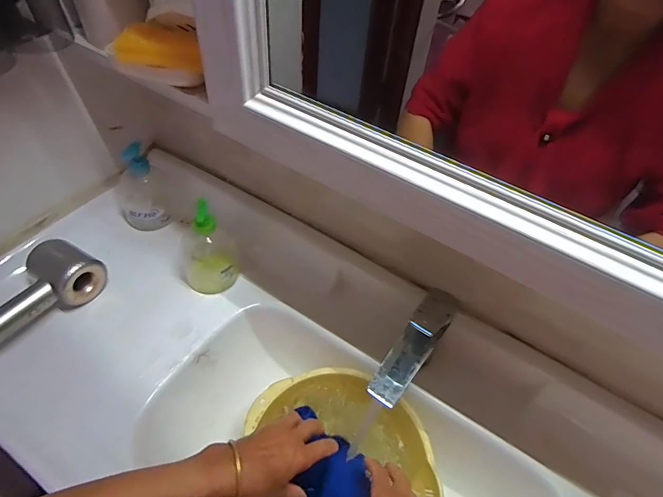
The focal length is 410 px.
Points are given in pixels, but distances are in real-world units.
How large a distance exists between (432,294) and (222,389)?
0.355 meters

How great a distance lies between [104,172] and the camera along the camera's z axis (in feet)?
2.434

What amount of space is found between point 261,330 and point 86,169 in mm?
410

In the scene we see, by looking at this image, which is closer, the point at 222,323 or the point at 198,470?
the point at 198,470

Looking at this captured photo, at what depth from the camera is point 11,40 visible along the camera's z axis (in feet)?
1.588

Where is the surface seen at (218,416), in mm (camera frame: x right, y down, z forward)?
(-173, 257, 628)

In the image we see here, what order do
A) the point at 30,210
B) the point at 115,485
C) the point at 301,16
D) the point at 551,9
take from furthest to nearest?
the point at 301,16 → the point at 30,210 → the point at 551,9 → the point at 115,485

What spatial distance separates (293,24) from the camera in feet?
3.242

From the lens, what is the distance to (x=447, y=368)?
2.239 ft

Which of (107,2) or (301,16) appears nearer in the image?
(107,2)

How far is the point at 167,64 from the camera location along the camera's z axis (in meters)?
0.477

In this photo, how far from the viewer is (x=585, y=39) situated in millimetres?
567

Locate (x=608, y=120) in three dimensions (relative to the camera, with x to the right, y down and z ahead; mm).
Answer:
(397, -183, 598)

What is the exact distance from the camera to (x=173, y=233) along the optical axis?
0.757m

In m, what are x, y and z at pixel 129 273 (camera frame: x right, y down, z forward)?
(-0.341, 0.042, 0.693)

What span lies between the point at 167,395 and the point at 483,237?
0.534 m

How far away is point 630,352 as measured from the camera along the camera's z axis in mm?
552

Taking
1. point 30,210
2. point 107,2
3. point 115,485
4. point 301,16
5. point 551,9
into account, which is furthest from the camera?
point 301,16

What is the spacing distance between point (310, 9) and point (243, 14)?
763 millimetres

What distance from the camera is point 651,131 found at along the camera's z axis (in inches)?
22.82

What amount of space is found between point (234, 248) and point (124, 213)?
240mm

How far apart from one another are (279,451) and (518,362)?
0.387 metres

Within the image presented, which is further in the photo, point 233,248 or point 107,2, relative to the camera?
point 233,248
